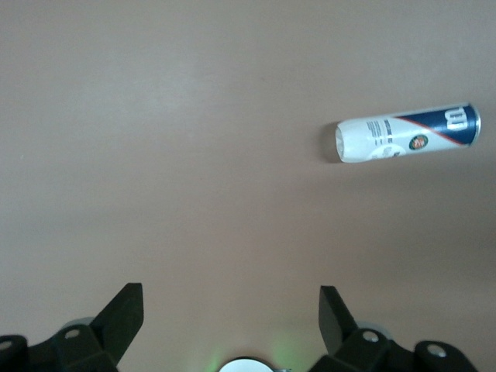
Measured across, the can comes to 0.067 m.
